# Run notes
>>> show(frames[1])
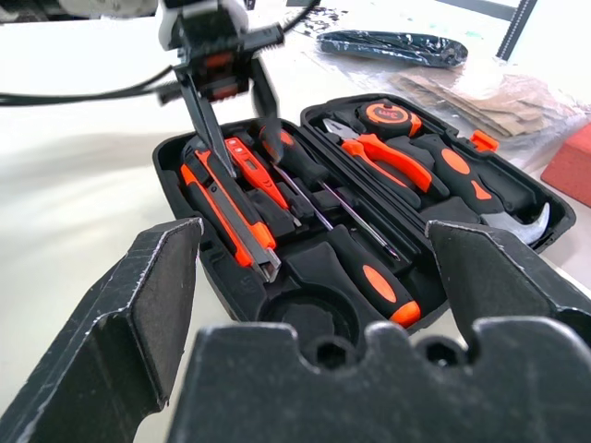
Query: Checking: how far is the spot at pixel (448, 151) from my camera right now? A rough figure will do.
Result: The spot at pixel (448, 151) sits about 0.34 m away.
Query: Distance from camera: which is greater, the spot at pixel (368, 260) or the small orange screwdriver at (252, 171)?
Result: I think the small orange screwdriver at (252, 171).
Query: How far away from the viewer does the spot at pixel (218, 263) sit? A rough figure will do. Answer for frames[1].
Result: About 0.24 m from the camera.
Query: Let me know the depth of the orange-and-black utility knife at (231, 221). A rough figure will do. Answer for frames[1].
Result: 0.26 m or so.
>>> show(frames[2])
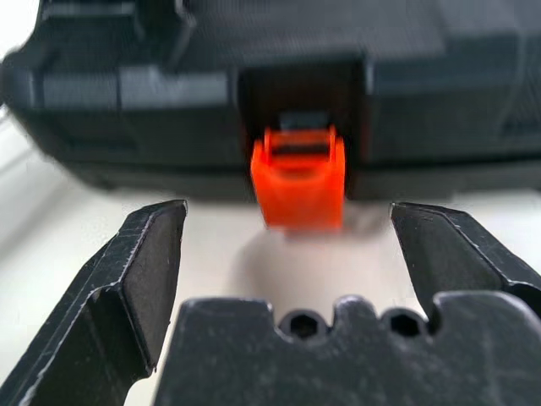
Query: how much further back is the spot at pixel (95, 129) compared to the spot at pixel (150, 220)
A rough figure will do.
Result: Estimated 0.04 m.
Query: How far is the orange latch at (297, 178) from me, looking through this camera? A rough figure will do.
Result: Close to 0.10 m.
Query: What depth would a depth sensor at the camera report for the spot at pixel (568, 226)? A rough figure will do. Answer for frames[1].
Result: Close to 0.28 m.
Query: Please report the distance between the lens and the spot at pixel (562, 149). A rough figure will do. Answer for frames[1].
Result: Its depth is about 0.36 m.
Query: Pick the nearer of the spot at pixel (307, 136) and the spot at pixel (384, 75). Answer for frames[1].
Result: The spot at pixel (307, 136) is closest.
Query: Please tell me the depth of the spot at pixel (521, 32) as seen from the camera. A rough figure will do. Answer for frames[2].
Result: Close to 0.08 m.
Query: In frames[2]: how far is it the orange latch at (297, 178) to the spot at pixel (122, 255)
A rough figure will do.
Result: Around 0.05 m.
